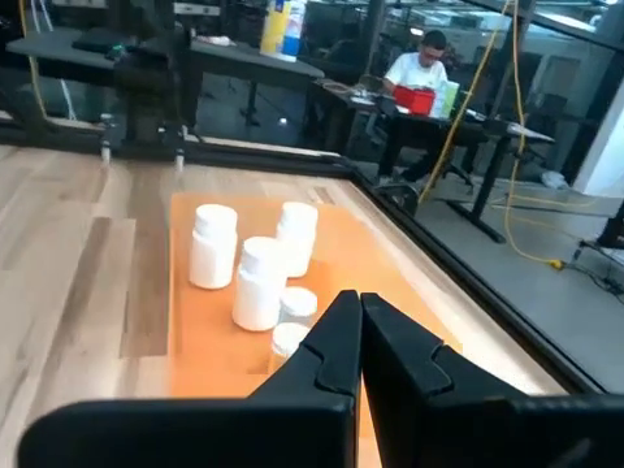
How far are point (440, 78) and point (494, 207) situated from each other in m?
1.679

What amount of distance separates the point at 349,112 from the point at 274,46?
4.074 feet

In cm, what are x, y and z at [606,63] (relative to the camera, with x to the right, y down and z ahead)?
(285.5, -165.8, 396.6)

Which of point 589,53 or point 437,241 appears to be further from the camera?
point 589,53

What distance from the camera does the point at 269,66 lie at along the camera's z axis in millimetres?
1210

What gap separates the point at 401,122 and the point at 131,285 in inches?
102.05

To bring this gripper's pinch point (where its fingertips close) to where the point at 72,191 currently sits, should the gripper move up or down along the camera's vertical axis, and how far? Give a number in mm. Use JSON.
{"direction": "up", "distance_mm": 70}

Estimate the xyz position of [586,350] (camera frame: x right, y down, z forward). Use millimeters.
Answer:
(1384, 586, 2063)

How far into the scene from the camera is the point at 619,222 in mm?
3000

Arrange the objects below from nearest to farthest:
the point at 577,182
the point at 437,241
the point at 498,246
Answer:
the point at 437,241 → the point at 498,246 → the point at 577,182

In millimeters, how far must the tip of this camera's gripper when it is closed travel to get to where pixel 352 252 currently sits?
341

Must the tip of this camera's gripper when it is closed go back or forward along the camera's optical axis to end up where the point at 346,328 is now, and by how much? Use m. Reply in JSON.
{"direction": "back", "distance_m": 0.027}

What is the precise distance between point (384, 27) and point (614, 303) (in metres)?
2.635

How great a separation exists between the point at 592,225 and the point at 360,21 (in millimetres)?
2859

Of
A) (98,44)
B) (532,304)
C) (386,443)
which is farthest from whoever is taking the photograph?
(532,304)

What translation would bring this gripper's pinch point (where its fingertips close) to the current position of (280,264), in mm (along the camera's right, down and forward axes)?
(-39, 6, 234)

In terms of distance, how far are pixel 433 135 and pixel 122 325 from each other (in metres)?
2.804

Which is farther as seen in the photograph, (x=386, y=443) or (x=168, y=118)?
(x=168, y=118)

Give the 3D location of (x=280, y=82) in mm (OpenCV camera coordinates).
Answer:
(-92, -444, 1242)

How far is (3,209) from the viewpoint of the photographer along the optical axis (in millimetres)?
453

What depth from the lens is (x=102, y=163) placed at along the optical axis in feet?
2.060

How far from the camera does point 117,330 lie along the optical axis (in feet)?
1.073

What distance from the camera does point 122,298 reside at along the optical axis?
363 millimetres

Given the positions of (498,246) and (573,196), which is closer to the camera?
(498,246)

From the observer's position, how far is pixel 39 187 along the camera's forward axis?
517mm

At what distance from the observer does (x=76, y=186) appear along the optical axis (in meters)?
0.541

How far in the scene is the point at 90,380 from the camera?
28.1cm
